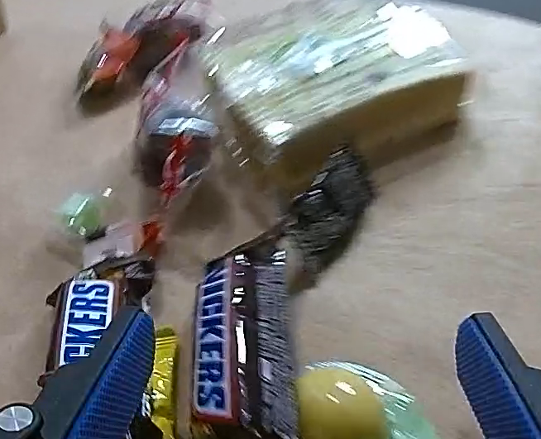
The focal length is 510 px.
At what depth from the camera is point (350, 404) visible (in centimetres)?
12.5

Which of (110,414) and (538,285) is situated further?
(538,285)

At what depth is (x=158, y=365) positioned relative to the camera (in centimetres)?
15.0

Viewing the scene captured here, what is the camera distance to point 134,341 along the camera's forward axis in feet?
0.350

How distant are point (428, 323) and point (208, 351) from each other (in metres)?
0.073

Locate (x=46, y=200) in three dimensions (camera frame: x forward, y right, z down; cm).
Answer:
(21.1, -10.0, -0.7)

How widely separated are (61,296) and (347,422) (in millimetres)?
94

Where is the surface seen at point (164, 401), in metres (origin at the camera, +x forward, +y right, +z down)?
(0.140, -0.031, 0.053)

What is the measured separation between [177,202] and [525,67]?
0.214 m

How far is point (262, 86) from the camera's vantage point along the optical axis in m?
0.205

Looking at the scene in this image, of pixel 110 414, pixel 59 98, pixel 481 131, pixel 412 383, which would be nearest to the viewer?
pixel 110 414

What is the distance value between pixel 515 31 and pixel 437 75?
0.447 ft

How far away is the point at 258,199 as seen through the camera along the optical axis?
8.04 inches

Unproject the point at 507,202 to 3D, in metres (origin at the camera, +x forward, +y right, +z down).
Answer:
(0.193, 0.097, -0.006)

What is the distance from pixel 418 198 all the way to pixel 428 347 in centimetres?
6.7

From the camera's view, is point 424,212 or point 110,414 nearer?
point 110,414

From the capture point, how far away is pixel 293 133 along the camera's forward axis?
0.624ft

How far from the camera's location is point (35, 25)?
347mm

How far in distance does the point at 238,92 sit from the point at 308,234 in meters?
0.068

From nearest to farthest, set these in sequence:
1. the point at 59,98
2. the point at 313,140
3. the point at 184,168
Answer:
the point at 184,168
the point at 313,140
the point at 59,98

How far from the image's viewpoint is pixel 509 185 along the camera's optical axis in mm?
200

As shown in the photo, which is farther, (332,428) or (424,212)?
(424,212)

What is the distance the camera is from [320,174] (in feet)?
0.609
